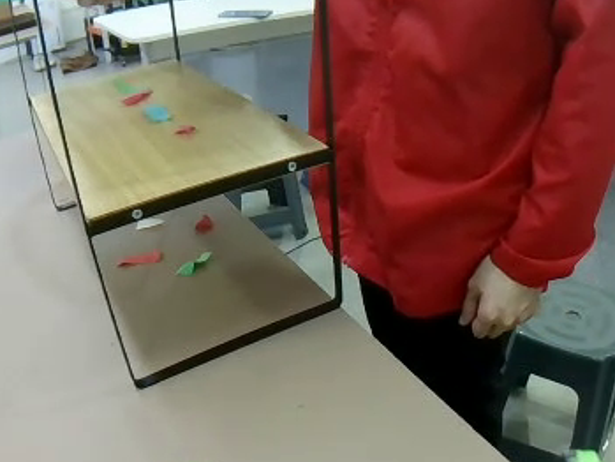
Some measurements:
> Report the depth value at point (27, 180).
~92.9 centimetres
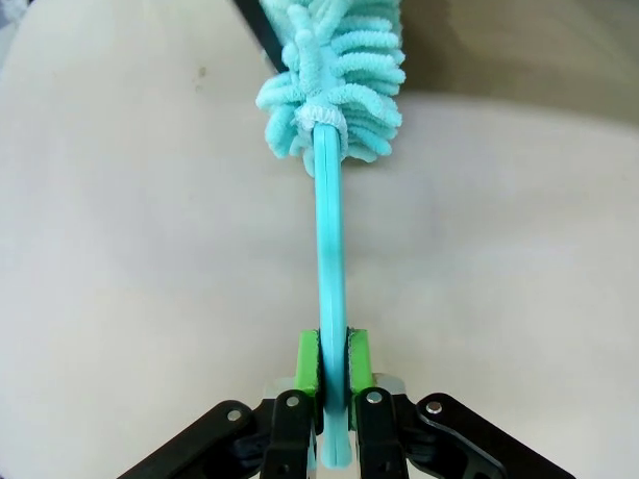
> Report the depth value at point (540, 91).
~20.7 centimetres
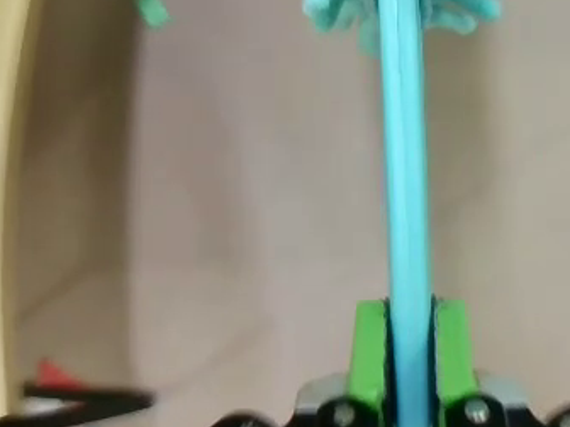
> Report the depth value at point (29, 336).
~44.3 centimetres
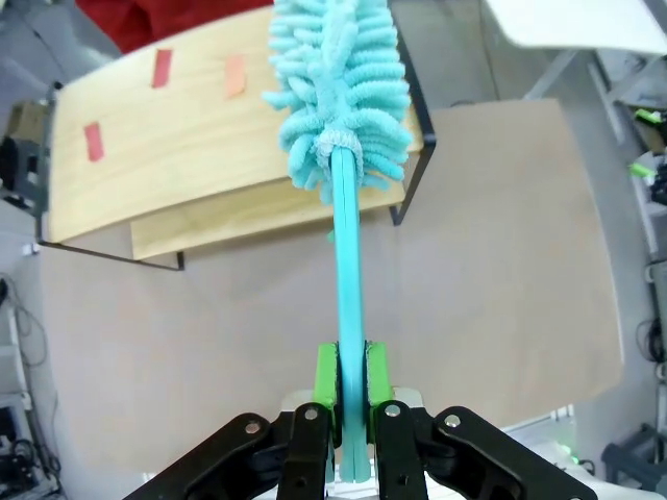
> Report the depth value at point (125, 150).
~32.6 centimetres
